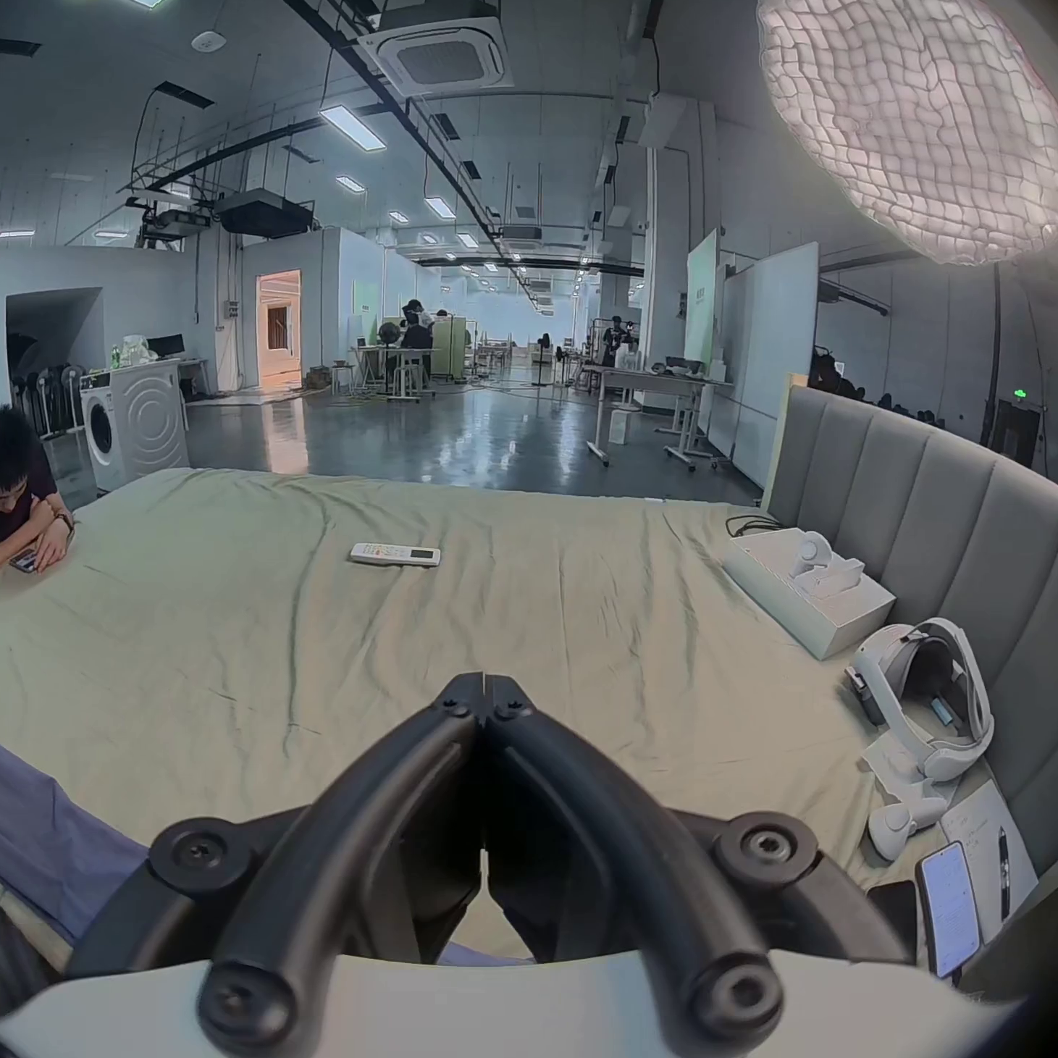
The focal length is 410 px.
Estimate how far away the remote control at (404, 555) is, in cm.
73.7
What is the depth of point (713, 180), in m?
4.151
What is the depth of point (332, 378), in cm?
646.5
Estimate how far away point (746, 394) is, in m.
2.924
